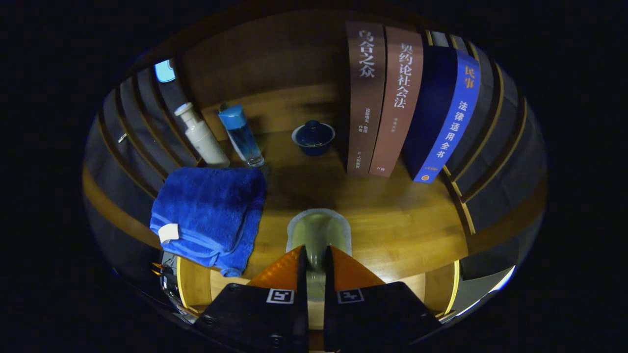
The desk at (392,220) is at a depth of 8.1 in.
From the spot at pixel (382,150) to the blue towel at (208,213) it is 9.8 in.
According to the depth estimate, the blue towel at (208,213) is 6.5 in from the camera.
